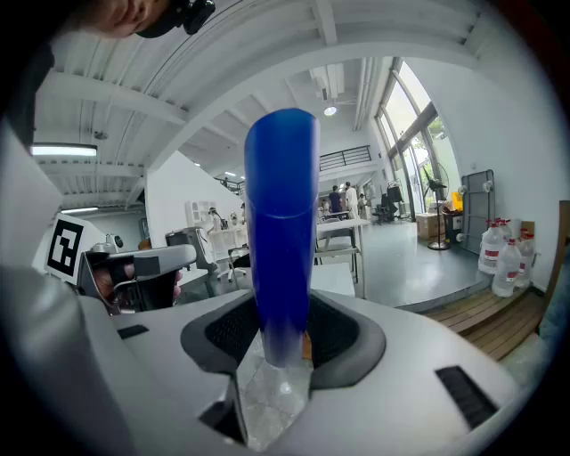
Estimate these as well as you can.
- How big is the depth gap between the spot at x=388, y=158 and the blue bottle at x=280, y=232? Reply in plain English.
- 3.95 metres behind.
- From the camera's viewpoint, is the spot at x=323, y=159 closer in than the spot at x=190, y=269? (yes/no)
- no
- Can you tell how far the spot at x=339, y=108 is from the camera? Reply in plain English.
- The camera is 4.31 metres from the spot at x=339, y=108.
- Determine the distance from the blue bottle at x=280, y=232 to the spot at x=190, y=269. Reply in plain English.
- approx 1.87 metres
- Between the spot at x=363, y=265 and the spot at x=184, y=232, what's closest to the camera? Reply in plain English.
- The spot at x=363, y=265 is nearer.
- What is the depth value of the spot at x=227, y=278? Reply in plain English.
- About 2.26 metres.
